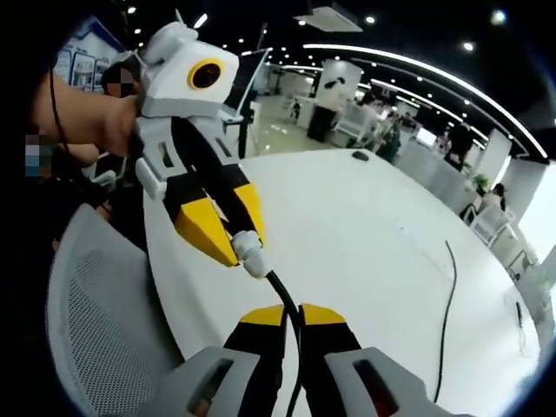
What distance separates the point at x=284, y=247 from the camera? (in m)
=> Roughly 0.355 metres.
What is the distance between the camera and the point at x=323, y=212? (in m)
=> It's 0.465 metres away.
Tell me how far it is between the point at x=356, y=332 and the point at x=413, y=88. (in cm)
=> My estimate is 632.9 centimetres.
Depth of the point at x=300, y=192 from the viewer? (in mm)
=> Around 512 millimetres.
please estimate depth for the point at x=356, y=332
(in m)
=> It's roughly 0.239 metres from the lens.
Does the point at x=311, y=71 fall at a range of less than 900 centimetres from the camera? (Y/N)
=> Y.
